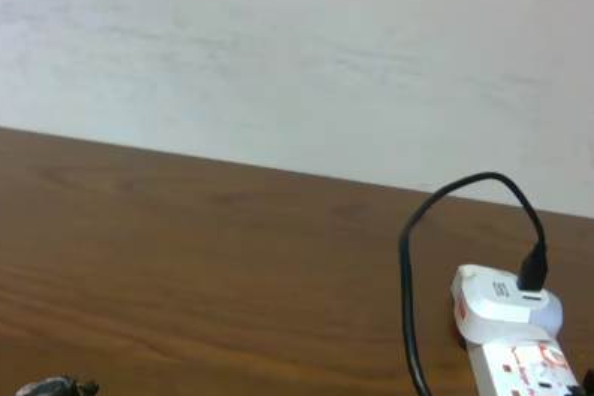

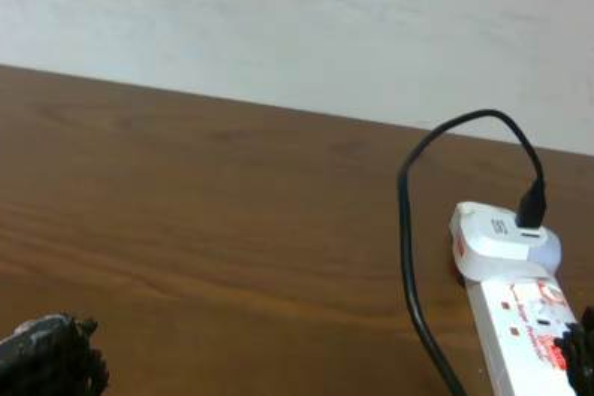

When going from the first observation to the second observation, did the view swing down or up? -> down
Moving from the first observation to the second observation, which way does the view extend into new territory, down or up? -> down
